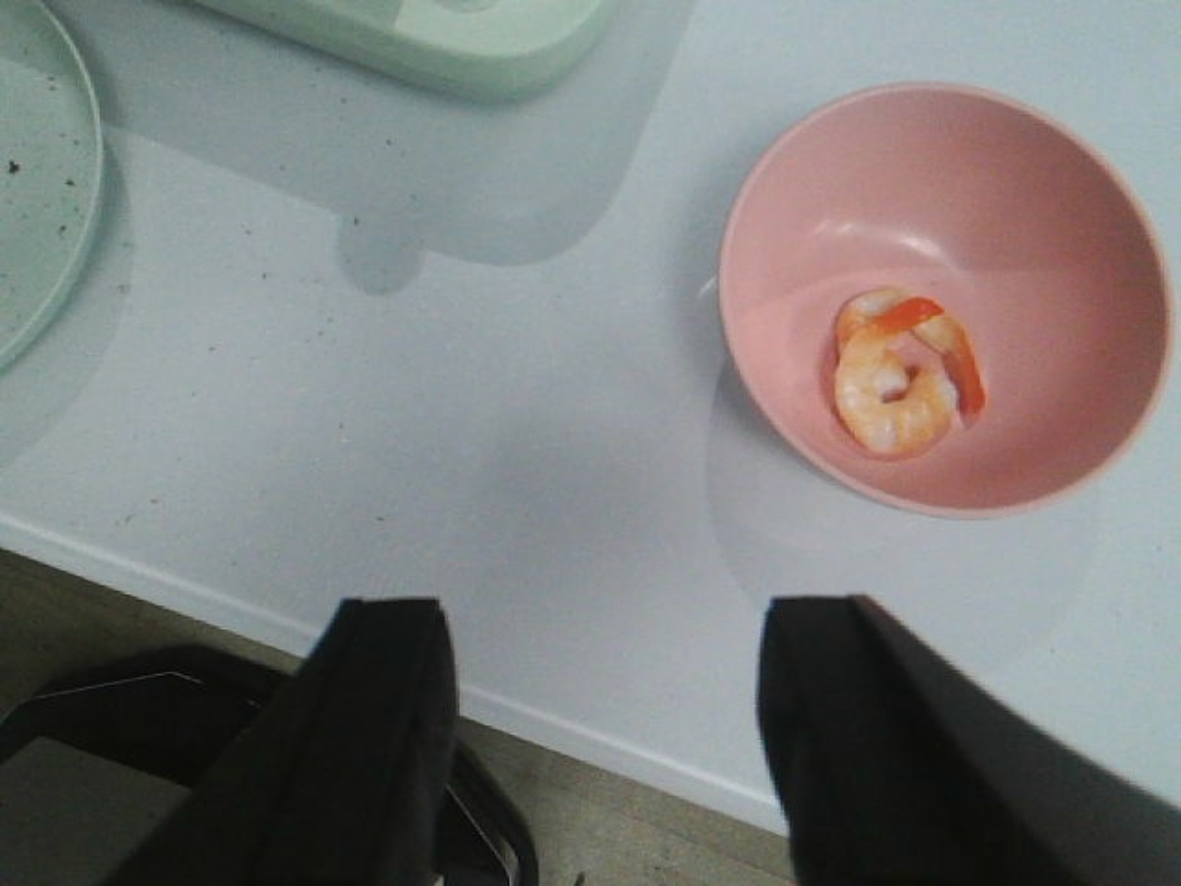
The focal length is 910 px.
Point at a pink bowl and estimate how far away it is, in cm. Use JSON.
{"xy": [942, 192], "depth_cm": 30.6}
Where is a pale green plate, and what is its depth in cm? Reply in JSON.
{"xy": [50, 137], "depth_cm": 31.9}
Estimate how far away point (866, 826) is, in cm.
7.7
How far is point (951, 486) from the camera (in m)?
0.281
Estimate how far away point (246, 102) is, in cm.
33.3
